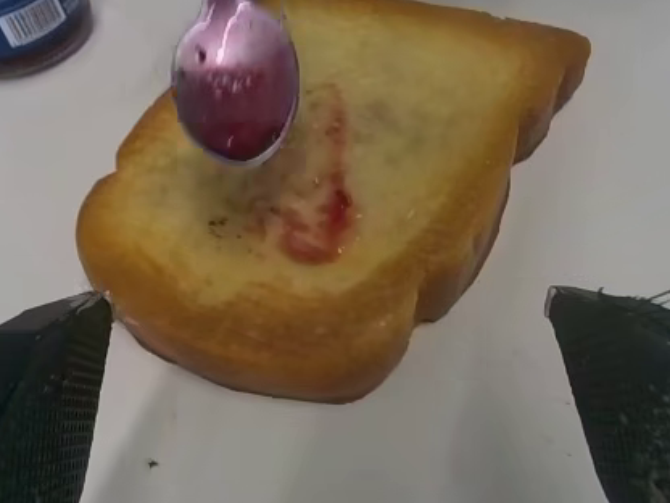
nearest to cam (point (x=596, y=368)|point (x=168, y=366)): Point (x=596, y=368)
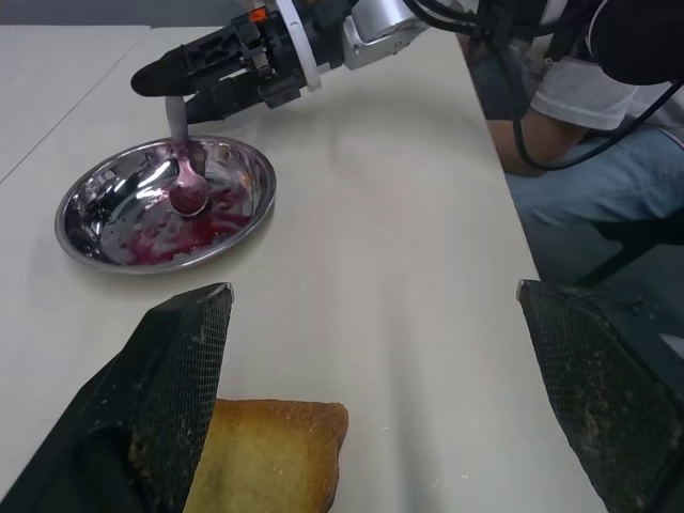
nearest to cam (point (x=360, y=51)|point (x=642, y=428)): Point (x=642, y=428)
